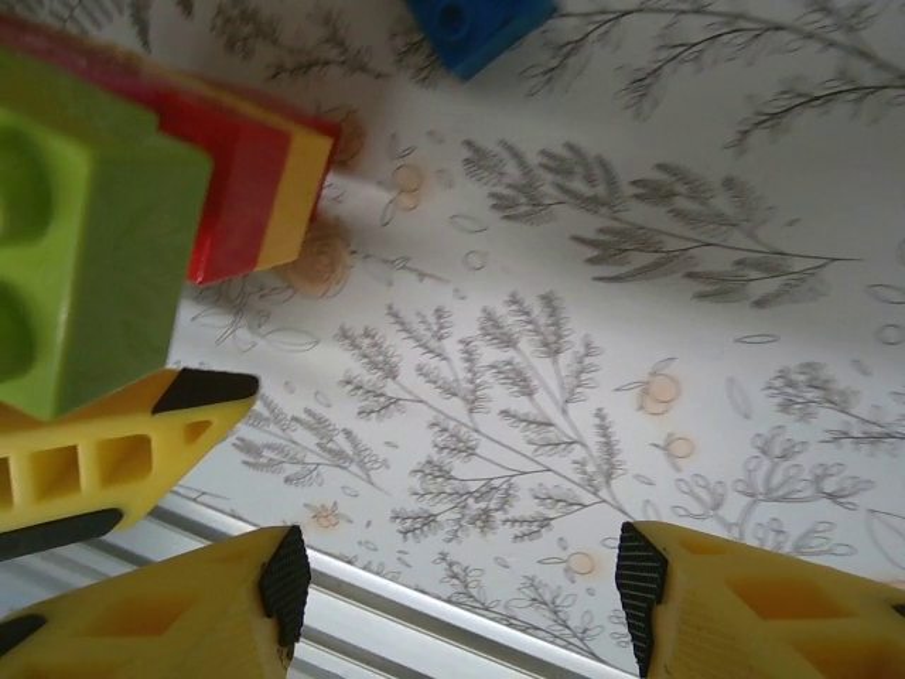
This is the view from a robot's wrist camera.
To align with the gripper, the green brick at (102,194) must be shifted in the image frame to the right.
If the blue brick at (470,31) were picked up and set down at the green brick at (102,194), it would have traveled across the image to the left.
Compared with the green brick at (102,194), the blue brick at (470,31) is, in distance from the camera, farther.
